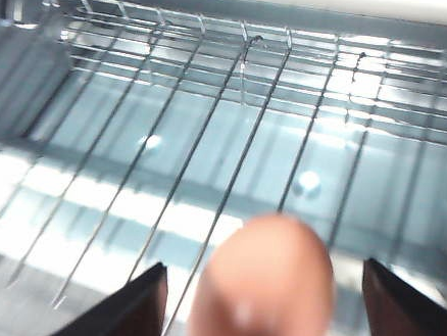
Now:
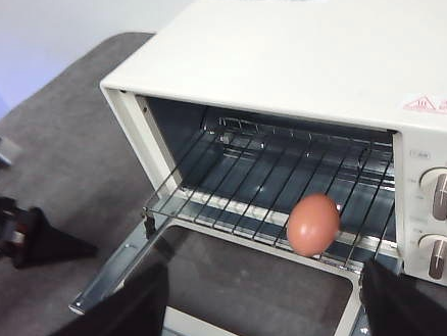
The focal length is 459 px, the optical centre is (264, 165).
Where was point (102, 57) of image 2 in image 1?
out of view
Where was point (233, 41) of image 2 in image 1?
out of view
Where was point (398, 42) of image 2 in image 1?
out of view
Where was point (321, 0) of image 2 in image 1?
out of view
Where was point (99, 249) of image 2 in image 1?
out of view
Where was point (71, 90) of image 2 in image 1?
out of view
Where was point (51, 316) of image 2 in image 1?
out of view
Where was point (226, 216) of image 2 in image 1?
[73, 212]
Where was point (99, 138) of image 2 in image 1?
out of view
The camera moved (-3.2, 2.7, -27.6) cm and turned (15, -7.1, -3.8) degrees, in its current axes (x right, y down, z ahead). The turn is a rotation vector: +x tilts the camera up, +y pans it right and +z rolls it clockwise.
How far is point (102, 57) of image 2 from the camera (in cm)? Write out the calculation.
In image 1: out of view, so can't triangulate
Depth ≈ 96.7 cm
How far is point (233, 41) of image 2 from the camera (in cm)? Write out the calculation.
In image 1: out of view, so can't triangulate
Depth ≈ 45.4 cm
